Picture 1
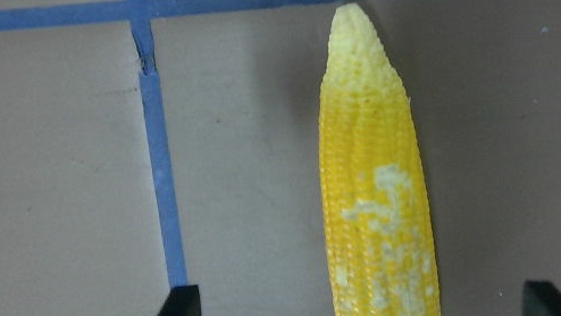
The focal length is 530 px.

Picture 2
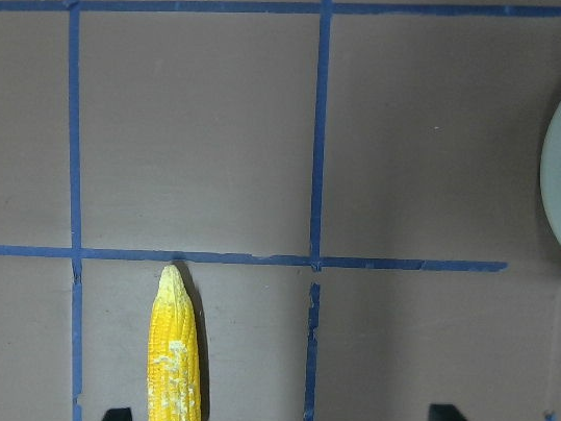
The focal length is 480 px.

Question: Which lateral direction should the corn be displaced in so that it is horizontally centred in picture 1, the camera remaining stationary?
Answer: left

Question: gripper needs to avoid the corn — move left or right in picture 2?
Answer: right

